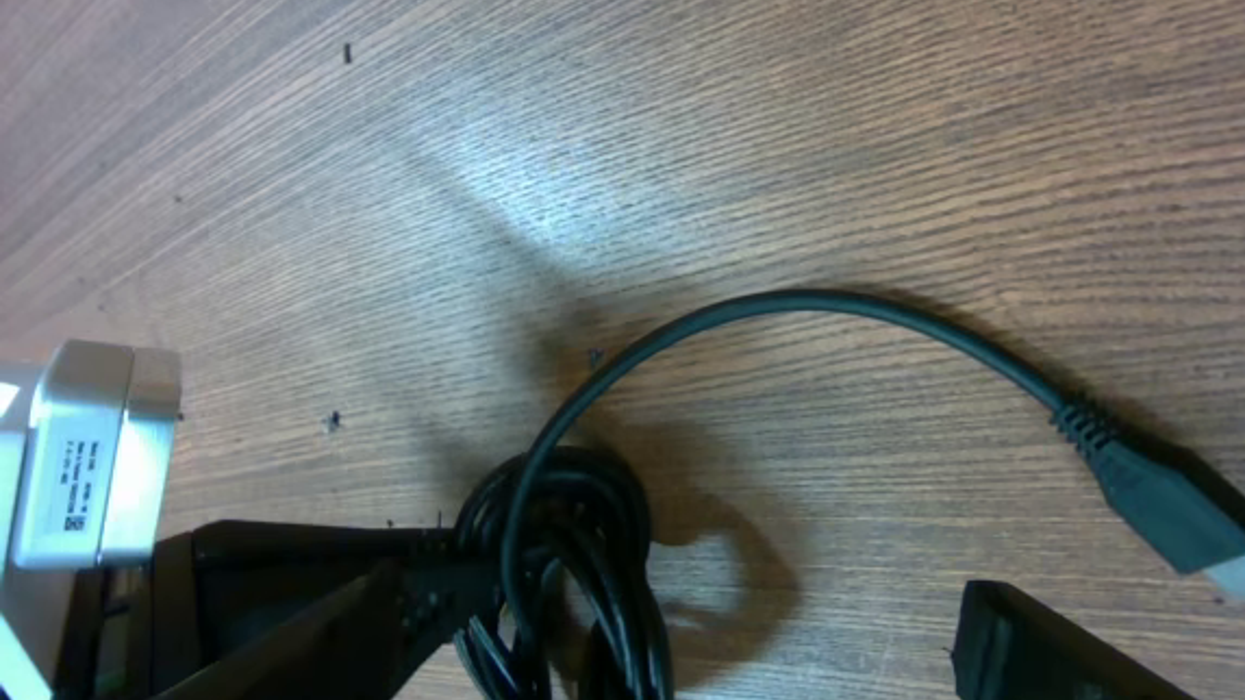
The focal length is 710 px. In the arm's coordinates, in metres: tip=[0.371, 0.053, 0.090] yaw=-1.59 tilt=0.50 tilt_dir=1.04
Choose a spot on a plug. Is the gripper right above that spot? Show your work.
Plug: pixel (1170, 496)
Spot straight below the gripper: (855, 421)
Error right in the picture ≈ 0.068 m
Error up in the picture ≈ -0.005 m
Picture right, in the arm's axes = (cos(yaw), sin(yaw)) = (cos(-1.59), sin(-1.59)) = (-0.019, -1.000)
Picture up, in the arm's axes = (-sin(yaw), cos(yaw)) = (1.000, -0.019)
Move = error right × picture right + error up × picture up = 0.068 × (-0.019, -1.000) + (-0.005) × (1.000, -0.019) = (-0.006, -0.068) m
Target = tip + move = (0.371, 0.053) + (-0.006, -0.068) = (0.365, -0.015) m
Distance to move = √((-0.006)² + (-0.068)²) = 0.068 m
Lined up (within 0.02 m)? 0.068 ≥ 0.02, so no
